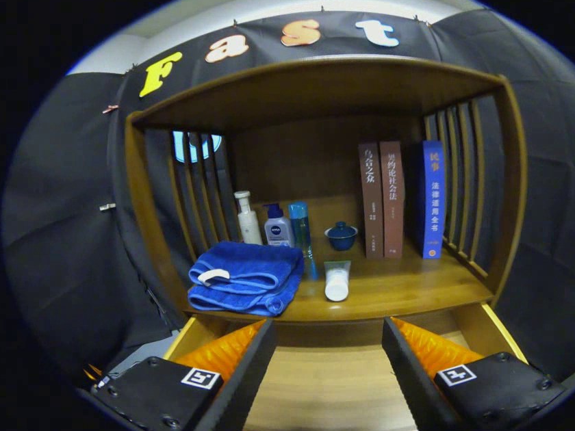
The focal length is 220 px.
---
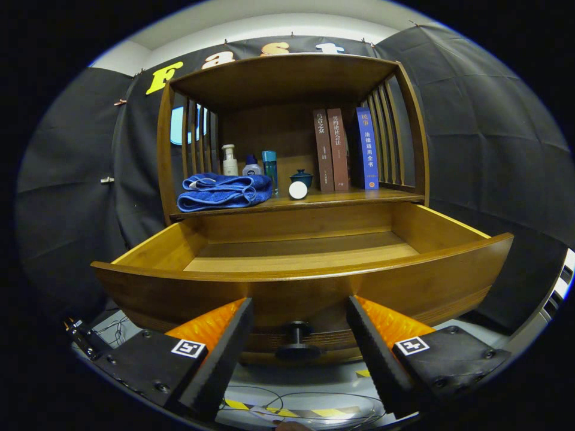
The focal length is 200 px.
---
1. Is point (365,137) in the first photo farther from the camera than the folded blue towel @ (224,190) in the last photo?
Yes.
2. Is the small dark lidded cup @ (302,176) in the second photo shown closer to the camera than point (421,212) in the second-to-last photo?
No.
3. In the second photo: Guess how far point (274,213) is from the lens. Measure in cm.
About 44.8 cm.
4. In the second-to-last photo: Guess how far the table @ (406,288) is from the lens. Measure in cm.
About 30.7 cm.
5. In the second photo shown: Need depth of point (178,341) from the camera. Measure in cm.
About 6.3 cm.
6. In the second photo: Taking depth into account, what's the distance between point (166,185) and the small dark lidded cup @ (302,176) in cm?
About 35.7 cm.
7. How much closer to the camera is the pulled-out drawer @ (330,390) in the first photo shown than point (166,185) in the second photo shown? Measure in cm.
11.2 cm.
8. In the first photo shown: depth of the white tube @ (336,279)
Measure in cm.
About 32.8 cm.
